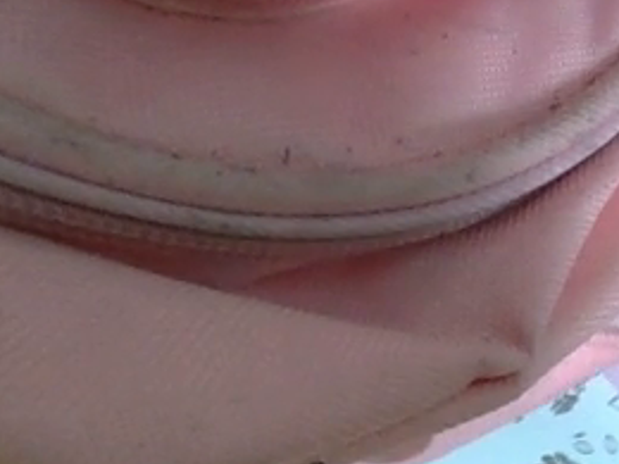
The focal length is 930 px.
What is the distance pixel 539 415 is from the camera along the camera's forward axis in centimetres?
21.7

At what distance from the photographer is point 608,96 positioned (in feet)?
0.391

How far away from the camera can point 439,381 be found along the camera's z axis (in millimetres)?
109

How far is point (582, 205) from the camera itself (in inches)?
4.77

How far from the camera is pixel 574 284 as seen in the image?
122 millimetres

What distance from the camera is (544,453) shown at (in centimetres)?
21.7

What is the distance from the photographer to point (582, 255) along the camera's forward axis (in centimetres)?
12.3

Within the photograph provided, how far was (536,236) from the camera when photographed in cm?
12.0
